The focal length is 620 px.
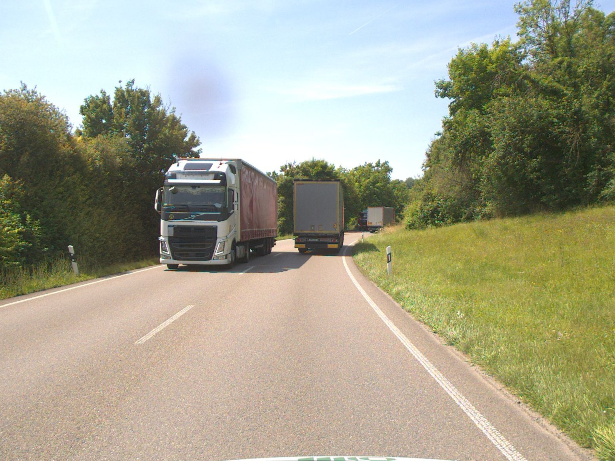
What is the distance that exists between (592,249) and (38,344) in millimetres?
12417

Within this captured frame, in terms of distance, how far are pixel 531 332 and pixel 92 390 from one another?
588cm

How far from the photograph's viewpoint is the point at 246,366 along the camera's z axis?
695 centimetres

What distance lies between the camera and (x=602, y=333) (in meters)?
8.11

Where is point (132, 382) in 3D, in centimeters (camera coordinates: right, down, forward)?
(-174, 144, 619)

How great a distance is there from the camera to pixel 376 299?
44.6ft

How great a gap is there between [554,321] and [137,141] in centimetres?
2540

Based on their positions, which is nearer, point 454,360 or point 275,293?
point 454,360

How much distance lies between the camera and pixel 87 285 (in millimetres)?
16466

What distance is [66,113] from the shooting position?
2590cm

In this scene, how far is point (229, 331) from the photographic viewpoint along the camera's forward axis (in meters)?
9.24

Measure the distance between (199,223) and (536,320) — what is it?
15.7 meters

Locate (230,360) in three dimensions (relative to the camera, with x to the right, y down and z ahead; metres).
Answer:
(-0.90, 1.45, 7.27)

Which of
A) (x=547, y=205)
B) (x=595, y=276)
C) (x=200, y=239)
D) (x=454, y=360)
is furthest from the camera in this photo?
(x=547, y=205)

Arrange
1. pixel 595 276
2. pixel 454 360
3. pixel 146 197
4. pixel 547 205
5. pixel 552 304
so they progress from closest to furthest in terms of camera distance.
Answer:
pixel 454 360
pixel 552 304
pixel 595 276
pixel 146 197
pixel 547 205

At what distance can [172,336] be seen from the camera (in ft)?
28.9

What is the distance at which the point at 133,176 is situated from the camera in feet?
98.7

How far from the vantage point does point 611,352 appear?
735 cm

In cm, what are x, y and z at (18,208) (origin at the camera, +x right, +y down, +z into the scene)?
(-889, -65, 1916)

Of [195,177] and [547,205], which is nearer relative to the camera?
[195,177]

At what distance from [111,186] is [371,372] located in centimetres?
2297

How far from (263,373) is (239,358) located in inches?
32.9

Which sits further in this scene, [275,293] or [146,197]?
[146,197]
